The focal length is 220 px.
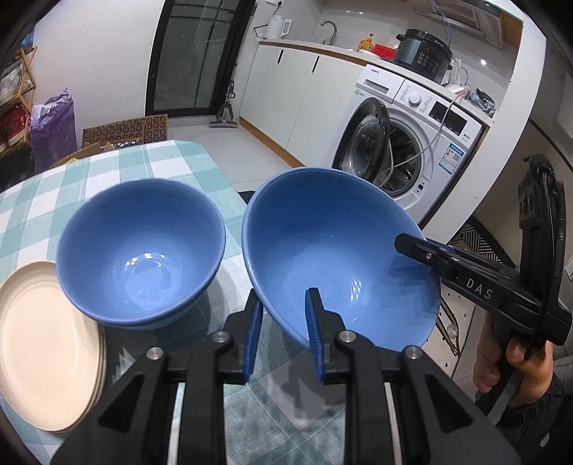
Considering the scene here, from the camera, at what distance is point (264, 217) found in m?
0.167

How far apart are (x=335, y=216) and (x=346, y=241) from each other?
0.028 m

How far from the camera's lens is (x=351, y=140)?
0.933 meters

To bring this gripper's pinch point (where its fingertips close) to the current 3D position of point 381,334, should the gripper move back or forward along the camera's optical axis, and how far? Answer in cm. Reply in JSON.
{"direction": "forward", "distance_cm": 2.5}

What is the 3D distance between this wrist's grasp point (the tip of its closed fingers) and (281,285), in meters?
0.060

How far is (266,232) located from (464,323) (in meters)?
1.426

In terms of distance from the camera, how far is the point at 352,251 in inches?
8.65

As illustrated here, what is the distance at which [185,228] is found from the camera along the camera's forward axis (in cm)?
23.4

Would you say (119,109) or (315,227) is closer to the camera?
(315,227)

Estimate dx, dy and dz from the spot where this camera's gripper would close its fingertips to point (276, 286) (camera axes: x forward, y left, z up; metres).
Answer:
(0.053, 0.007, -0.007)

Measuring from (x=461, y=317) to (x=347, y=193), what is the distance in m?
1.363

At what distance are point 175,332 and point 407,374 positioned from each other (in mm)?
221

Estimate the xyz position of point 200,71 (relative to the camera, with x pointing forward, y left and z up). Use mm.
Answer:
(1346, 702, 1380)

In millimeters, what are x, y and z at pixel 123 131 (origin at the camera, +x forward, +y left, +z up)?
(799, 823, 541)

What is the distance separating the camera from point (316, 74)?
1086mm

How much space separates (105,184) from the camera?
309mm

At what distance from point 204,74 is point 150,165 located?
162.8 cm

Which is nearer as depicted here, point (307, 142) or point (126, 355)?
point (126, 355)

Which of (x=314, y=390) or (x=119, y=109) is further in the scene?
(x=119, y=109)

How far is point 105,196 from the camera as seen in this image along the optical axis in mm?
180

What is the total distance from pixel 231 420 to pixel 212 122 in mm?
2046

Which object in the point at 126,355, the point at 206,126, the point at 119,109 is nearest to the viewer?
the point at 126,355

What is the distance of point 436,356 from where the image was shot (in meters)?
0.741

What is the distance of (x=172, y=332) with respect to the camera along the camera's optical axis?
0.197 m

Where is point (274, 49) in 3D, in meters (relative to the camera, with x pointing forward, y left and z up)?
(1.261, 0.081, 1.480)

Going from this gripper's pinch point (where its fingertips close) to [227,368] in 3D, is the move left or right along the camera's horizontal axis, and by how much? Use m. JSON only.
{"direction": "left", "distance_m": 0.019}

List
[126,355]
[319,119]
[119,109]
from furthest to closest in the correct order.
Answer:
1. [319,119]
2. [119,109]
3. [126,355]
